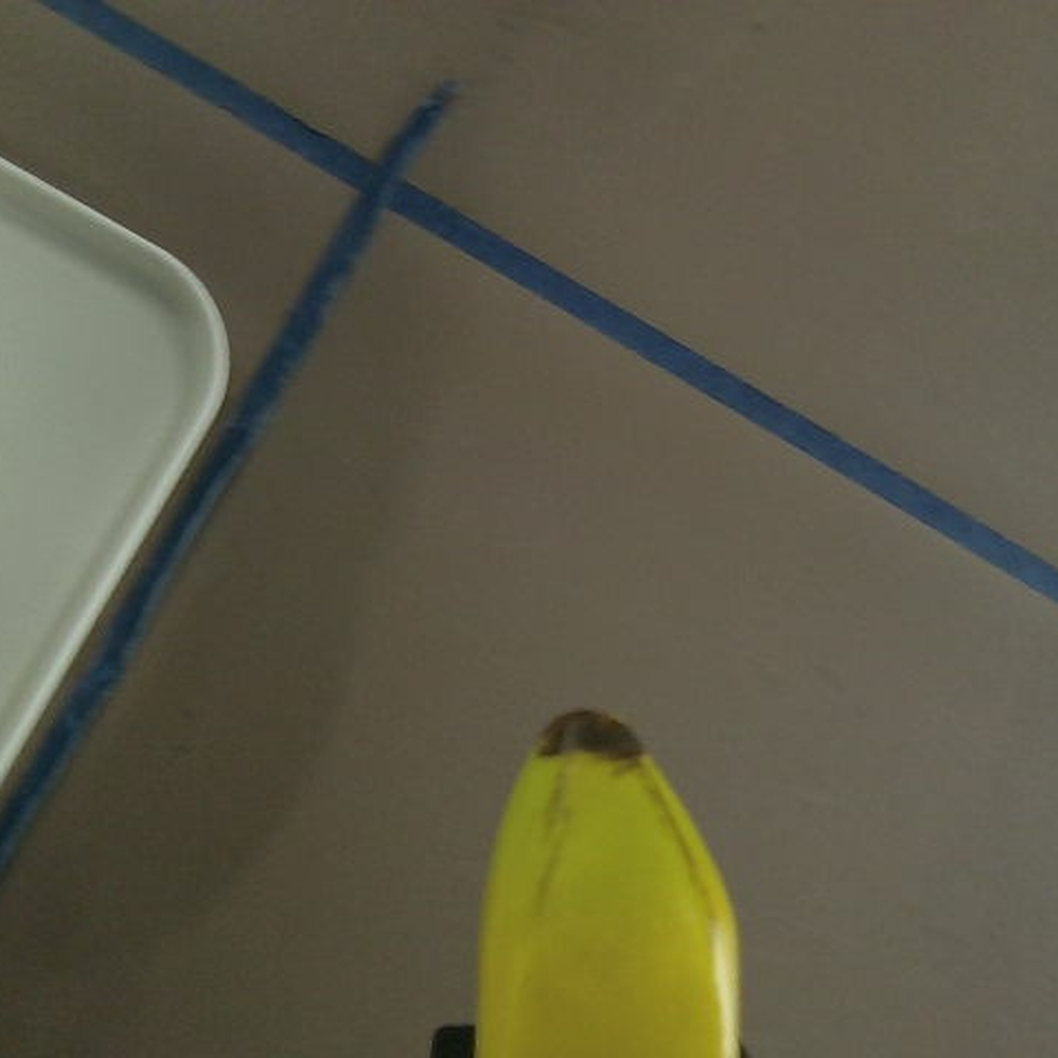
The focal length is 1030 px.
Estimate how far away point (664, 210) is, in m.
0.324
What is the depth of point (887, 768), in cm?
31.2
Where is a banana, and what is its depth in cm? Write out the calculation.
Location: (609, 946)
Opposite edges: (488, 883), (721, 883)
Size in the image = 721 - 488 = 233 px
Actual size: about 3.4 cm
Depth = focal length * actual size / size in the image = 1030 * 3.4 / 233 = 15.0 cm
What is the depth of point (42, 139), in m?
0.312
